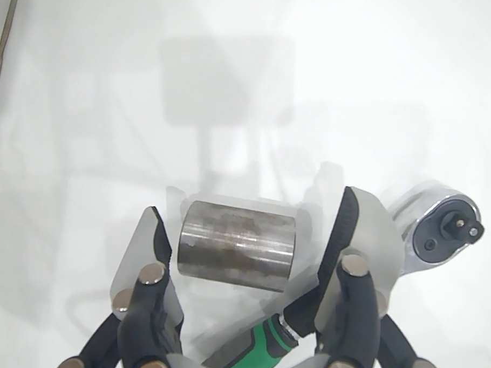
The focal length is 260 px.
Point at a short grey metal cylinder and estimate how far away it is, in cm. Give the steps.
Location: (230, 245)
Edge pixels: (180, 236), (293, 255)
Size in pixels = √((293 − 180)² + (255 − 236)²) = 115 px
True size ≈ 5.1 cm
Distance = focal length × true size / size in pixels = 260 × 5.1 / 115 = 11.5 cm
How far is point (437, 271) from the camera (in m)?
0.148
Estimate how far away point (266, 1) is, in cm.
11.9
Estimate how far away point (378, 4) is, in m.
0.117
